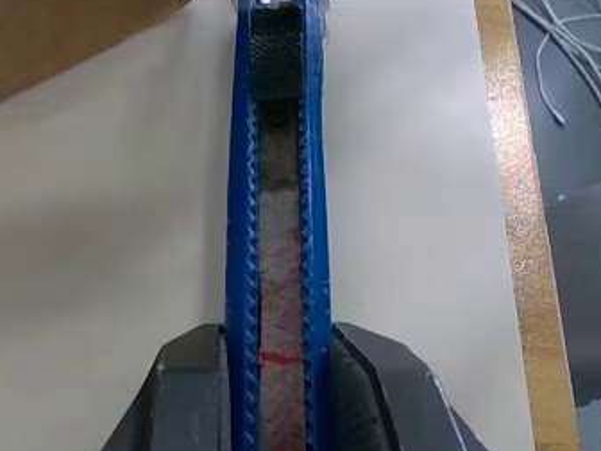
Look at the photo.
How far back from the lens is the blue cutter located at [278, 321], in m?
0.099 meters

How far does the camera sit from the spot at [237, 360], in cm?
9.2 centimeters

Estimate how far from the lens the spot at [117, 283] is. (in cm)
10.3 centimeters

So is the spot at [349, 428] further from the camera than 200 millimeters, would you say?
no

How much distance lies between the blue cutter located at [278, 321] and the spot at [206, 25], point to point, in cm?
6.6 centimeters

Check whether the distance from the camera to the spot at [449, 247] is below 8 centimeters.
no

